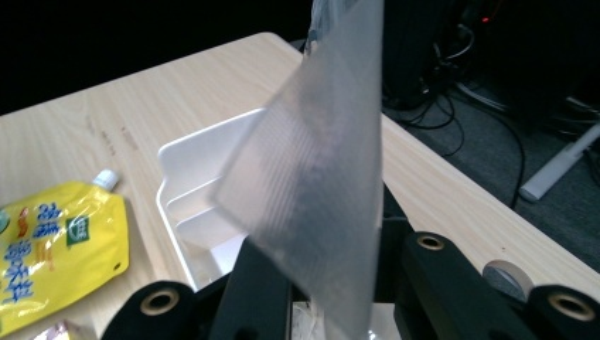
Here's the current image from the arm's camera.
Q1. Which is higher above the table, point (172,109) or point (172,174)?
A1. Point (172,174).

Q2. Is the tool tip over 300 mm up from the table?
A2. No.

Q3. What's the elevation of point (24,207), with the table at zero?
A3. 15 mm.

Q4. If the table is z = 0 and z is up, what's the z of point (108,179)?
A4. 16 mm.

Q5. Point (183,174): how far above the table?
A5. 62 mm.

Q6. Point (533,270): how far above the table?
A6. 0 mm.

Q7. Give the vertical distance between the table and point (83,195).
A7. 16 mm.

